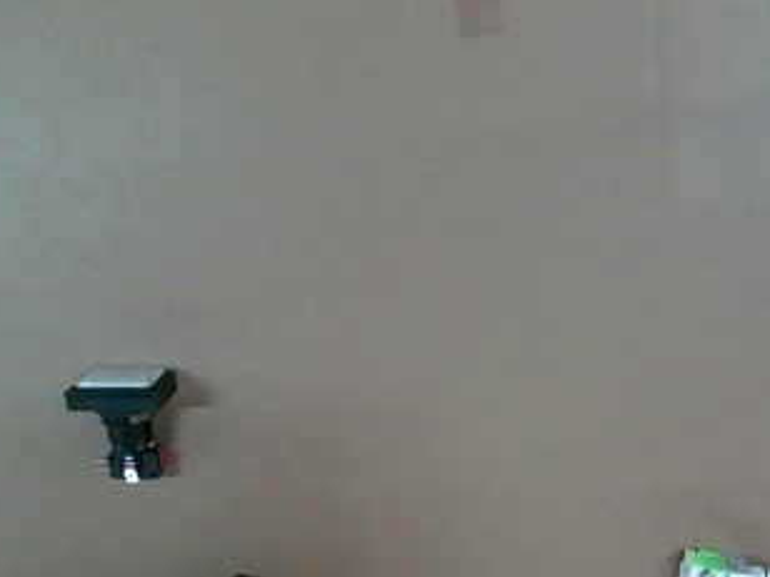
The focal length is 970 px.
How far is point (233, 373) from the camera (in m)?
0.545
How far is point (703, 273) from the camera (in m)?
0.532
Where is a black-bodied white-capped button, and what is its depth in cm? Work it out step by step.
Pixel: (123, 418)
Edge pixels: (121, 368), (121, 480)
Span in the image = 480 - 368 = 112 px
True span ~ 6.4 cm
Depth = focal length * true span / span in the image = 970 * 6.4 / 112 = 55.4 cm
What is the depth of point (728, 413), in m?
0.550
